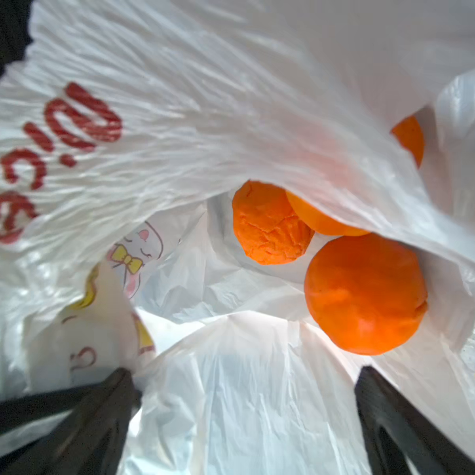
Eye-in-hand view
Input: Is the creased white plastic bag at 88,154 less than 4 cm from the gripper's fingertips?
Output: nope
